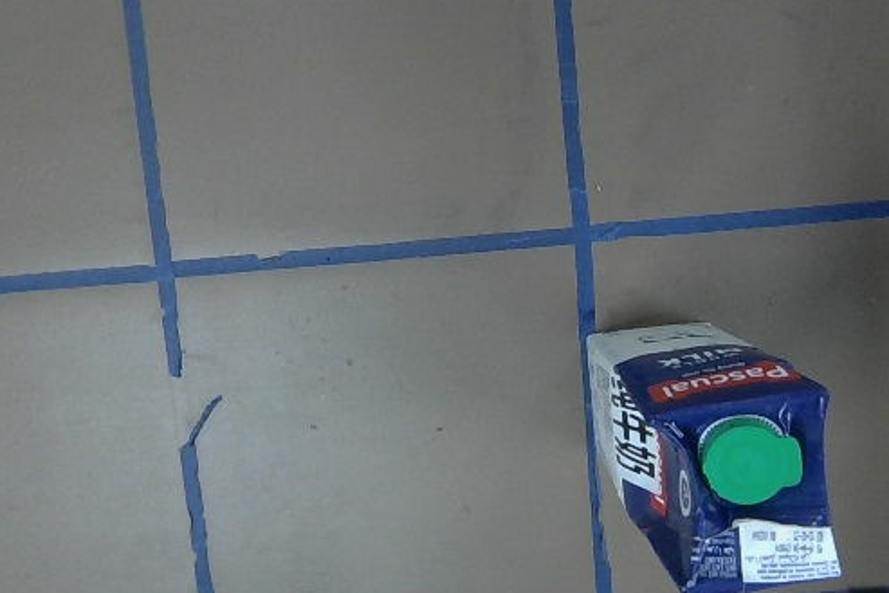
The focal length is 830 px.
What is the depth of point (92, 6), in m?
0.472
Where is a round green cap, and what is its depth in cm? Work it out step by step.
Position in the image: (752, 460)
Edge pixels: (706, 478), (790, 436)
Apparent size = sqrt((790 - 706)^2 + (478 - 436)^2) = 94 px
Real size ≈ 3.4 cm
Distance = focal length * real size / apparent size = 830 * 3.4 / 94 = 30.0 cm
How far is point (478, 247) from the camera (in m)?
0.494
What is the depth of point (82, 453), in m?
0.504
